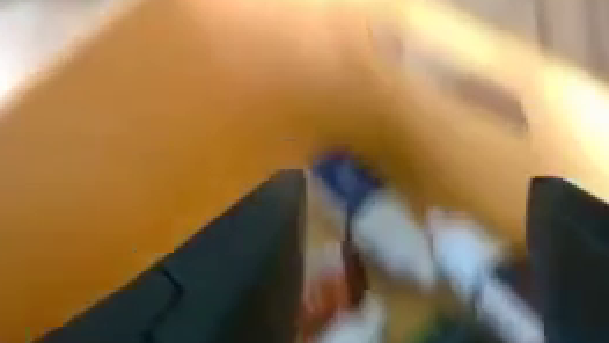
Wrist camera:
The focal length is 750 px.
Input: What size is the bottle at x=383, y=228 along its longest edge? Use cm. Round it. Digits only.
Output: 4
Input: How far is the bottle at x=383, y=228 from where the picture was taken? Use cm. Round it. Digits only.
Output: 19
